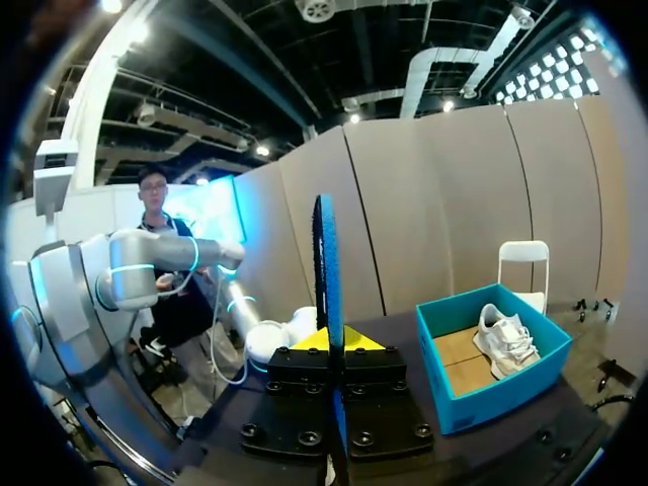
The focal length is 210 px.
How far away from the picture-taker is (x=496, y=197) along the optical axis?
1323mm

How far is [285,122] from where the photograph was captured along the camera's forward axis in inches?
184.12

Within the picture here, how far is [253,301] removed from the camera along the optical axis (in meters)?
0.615

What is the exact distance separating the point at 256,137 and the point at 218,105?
1609 millimetres

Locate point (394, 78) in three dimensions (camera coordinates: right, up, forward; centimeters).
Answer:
(119.7, 363.9, 335.9)

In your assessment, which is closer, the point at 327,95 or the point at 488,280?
the point at 488,280

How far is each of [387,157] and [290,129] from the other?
4.663 meters

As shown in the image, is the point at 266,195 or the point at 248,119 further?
the point at 248,119

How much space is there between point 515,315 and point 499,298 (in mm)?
153

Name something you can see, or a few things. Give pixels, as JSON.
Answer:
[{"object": "insole", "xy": [327, 263]}]

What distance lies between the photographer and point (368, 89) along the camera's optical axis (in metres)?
3.584

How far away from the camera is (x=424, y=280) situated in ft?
5.417

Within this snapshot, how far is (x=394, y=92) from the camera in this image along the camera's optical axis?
11.360 feet

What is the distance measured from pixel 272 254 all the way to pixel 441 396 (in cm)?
197.1

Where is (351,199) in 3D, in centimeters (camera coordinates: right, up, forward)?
(10.2, 36.9, 157.6)

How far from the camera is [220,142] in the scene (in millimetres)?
4136

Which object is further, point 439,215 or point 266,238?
point 266,238

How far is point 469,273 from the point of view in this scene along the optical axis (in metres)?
1.564
